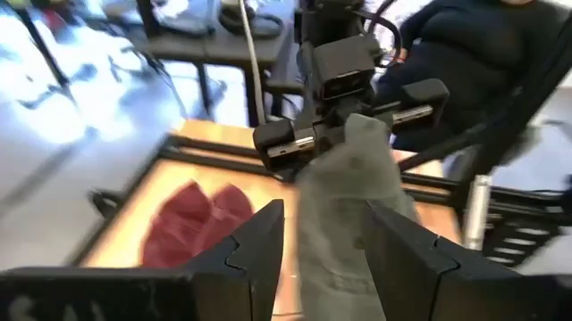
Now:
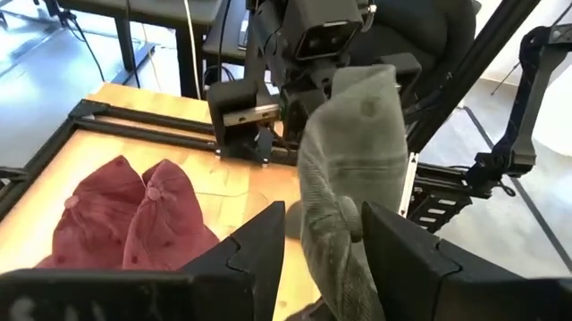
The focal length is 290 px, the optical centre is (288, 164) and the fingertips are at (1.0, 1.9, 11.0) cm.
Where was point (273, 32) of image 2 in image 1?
[309, 73]
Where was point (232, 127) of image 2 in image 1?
[275, 157]
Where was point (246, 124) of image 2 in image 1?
[287, 154]
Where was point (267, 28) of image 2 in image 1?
[306, 68]
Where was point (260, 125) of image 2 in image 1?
[302, 153]
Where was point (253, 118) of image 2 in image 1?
[291, 150]
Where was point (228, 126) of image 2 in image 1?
[271, 157]
